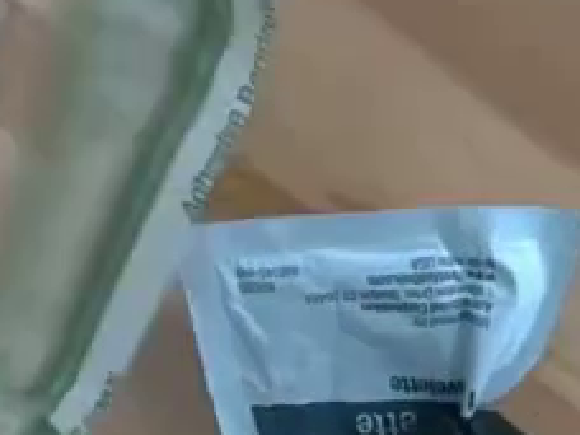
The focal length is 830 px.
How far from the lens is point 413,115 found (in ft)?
0.374

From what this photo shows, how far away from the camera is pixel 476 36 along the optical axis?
4.35 inches

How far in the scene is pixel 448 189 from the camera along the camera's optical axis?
11.5 centimetres

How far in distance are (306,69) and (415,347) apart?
41mm

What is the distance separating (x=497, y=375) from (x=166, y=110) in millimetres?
61

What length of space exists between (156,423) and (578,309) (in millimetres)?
68

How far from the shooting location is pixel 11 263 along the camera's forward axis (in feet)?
0.422

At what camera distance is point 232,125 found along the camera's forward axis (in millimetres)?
118

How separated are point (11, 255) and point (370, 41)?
2.42 inches

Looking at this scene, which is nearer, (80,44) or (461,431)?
(461,431)

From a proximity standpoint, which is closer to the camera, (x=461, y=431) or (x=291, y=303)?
(x=461, y=431)

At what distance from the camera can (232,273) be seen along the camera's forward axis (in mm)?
121

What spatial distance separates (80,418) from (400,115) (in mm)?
69

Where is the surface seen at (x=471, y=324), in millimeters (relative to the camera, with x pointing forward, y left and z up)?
(114, -26, -15)

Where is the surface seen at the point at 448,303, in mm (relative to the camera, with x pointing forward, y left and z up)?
(114, -22, -12)

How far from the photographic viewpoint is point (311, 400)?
123 millimetres

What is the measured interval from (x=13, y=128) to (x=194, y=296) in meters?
0.034

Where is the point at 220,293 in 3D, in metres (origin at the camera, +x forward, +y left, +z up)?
(0.123, 0.010, -0.011)

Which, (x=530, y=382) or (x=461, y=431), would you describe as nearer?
(x=461, y=431)

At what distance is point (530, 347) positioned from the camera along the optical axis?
0.118m

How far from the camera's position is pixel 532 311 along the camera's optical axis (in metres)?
0.115
